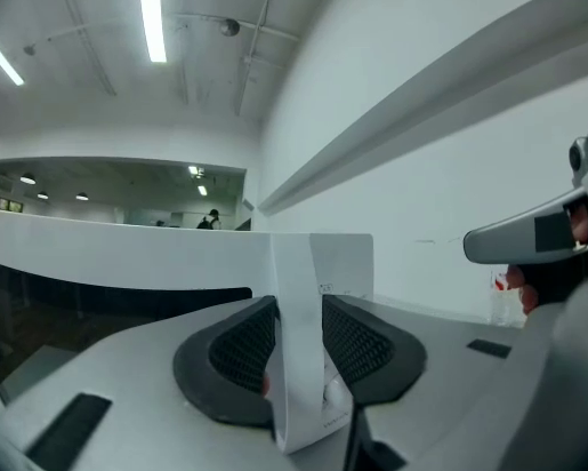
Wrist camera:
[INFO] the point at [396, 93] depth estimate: 16.0 in
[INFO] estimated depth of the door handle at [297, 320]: 4.5 in
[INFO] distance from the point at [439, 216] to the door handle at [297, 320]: 23.6 in
